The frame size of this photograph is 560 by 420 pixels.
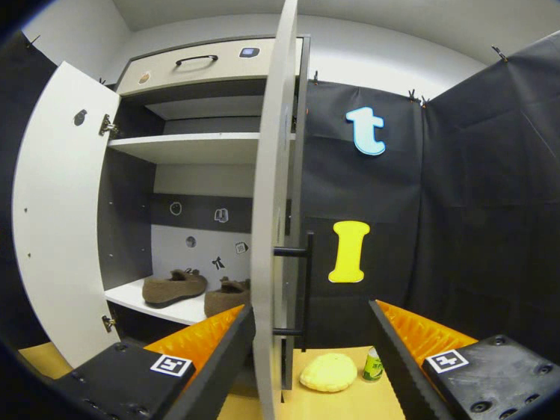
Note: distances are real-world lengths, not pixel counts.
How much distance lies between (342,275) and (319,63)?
4.553ft

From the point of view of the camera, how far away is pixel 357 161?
3.283 feet

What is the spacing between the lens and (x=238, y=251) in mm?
717

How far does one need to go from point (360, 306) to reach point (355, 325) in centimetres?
11.9

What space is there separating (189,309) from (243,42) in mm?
790

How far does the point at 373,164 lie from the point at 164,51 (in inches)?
38.45

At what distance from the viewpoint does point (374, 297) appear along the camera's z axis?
97.7 cm

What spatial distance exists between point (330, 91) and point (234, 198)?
814 mm

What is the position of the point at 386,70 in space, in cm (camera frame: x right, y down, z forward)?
(72.7, -112.0, 128.1)

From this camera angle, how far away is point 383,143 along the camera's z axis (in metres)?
0.997

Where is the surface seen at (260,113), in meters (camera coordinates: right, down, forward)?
(-0.071, -0.359, 0.730)

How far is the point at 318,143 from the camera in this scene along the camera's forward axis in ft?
3.332

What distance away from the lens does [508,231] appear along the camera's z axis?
1.565 ft

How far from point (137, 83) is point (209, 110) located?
0.276 metres

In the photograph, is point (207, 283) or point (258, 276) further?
point (207, 283)

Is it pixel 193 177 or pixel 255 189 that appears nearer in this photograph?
pixel 255 189

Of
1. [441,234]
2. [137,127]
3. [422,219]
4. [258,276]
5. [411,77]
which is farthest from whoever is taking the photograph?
[411,77]

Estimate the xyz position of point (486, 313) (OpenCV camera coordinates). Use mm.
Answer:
(653, 404, 480)

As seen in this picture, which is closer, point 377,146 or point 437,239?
point 437,239

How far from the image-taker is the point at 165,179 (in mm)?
745

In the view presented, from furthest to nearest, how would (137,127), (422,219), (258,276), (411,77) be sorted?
(411,77) > (422,219) > (137,127) > (258,276)

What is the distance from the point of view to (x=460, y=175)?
2.392ft

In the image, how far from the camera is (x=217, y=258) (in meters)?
0.720
